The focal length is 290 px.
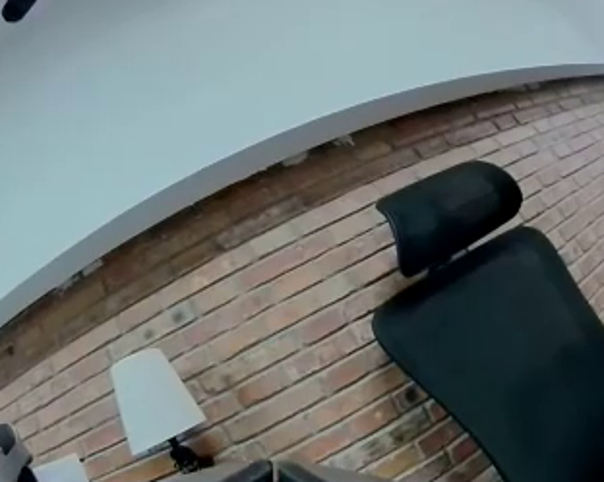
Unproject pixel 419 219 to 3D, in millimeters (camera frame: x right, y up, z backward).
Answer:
(214, 44, -538)

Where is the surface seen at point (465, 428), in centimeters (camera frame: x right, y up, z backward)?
(29.2, -30.2, -40.2)

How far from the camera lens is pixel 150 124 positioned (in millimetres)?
685

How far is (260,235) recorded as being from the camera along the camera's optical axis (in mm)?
720

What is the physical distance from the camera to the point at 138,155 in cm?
64.5

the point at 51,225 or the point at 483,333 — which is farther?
the point at 51,225

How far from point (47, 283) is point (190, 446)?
0.540 meters

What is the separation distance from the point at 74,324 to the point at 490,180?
3.409ft

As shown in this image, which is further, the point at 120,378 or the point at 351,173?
the point at 351,173

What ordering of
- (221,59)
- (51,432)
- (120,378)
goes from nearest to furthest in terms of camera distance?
(120,378)
(51,432)
(221,59)

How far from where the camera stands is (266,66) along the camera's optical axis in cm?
77.2

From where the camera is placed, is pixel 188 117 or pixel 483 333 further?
pixel 188 117

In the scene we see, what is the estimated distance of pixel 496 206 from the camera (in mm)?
578

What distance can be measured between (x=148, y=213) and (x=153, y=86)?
1.285 feet

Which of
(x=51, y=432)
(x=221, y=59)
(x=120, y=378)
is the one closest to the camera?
(x=120, y=378)

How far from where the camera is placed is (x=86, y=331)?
60.5cm

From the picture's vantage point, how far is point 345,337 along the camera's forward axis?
24.55 inches

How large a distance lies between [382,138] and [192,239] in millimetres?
596

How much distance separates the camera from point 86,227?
0.569 meters

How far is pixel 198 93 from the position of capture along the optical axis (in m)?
0.728

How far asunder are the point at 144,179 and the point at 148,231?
0.160 meters

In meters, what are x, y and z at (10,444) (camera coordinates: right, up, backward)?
(-0.300, -0.187, -0.165)

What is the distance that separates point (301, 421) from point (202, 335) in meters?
0.295
